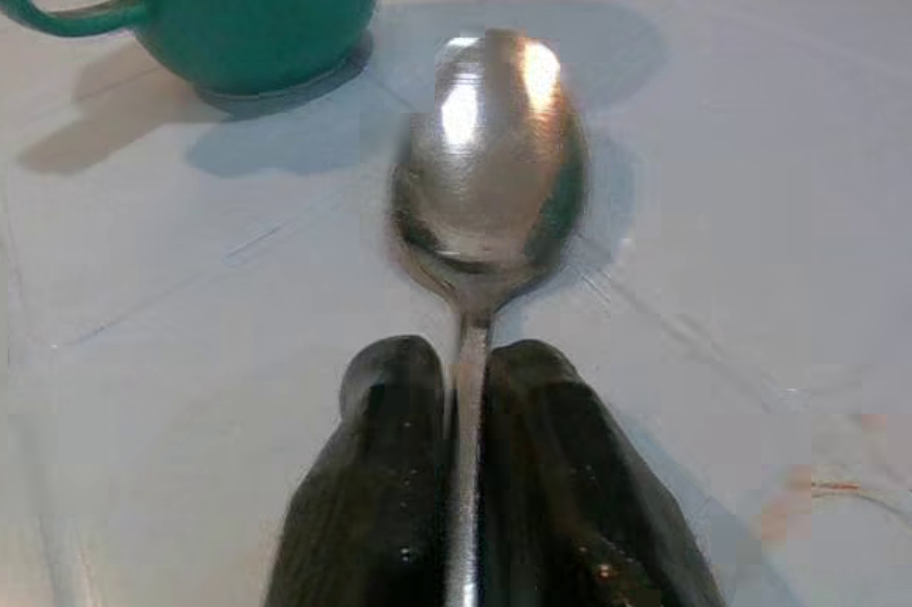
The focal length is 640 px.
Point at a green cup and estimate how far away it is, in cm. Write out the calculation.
Location: (244, 29)
Edges: (35, 29), (364, 29)
Size in pixels = 364 − 35 = 329 px
Physical size ≈ 8.7 cm
Distance = focal length × physical size / size in pixels = 640 × 8.7 / 329 = 16.9 cm
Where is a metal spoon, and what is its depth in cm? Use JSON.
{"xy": [488, 181], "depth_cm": 12.9}
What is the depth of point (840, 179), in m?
0.138
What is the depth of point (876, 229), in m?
0.127
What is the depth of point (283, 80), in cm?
18.7
